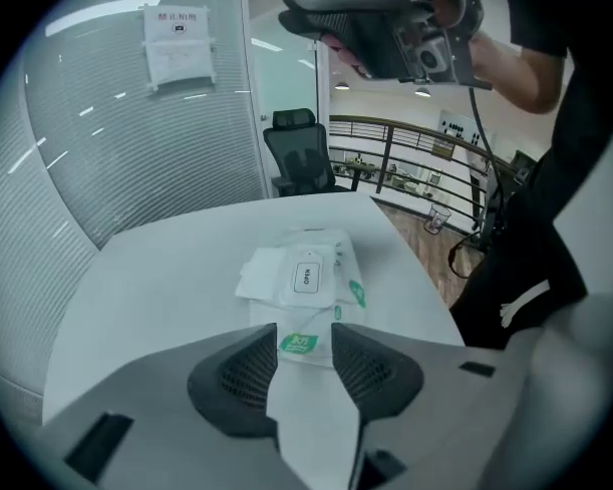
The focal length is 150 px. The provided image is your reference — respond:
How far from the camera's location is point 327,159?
3.405ft

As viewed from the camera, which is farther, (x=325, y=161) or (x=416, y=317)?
(x=325, y=161)

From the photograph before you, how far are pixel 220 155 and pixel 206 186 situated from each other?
199 millimetres

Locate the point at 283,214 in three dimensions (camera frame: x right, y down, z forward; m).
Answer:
(-0.053, -0.070, 0.344)

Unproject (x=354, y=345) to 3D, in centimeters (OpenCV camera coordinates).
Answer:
(2.8, 5.9, 7.7)

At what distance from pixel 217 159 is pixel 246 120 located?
1.074 ft

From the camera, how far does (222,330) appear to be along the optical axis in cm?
16.4

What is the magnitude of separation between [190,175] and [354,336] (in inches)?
36.98

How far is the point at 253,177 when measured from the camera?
104.0 centimetres

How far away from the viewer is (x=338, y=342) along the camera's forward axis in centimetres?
9.4

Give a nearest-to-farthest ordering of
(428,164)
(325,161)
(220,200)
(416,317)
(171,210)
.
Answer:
1. (416,317)
2. (171,210)
3. (220,200)
4. (325,161)
5. (428,164)

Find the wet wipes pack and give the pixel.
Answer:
[304,292]

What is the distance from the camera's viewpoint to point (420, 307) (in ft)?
0.552

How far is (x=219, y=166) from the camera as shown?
760mm

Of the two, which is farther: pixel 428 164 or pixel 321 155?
pixel 428 164

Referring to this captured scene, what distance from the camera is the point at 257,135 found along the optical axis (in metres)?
0.895

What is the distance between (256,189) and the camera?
1.115 m

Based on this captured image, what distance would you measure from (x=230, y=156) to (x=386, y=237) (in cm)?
96.5
